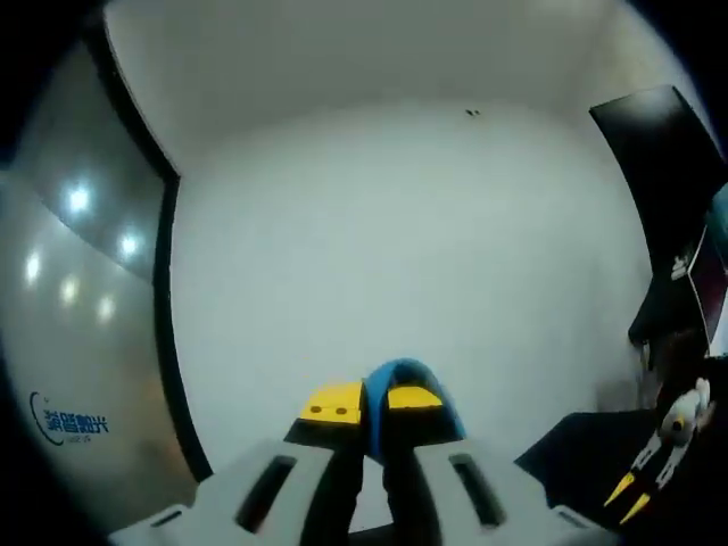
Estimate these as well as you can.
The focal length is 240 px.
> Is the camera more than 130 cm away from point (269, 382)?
Nope.
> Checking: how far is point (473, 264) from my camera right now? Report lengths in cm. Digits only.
76.6
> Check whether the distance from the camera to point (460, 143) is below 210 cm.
Yep.
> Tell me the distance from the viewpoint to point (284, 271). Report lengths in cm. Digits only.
72.2
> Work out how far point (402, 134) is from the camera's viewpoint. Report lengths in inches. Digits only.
39.4
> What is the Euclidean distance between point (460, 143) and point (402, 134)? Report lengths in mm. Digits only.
298
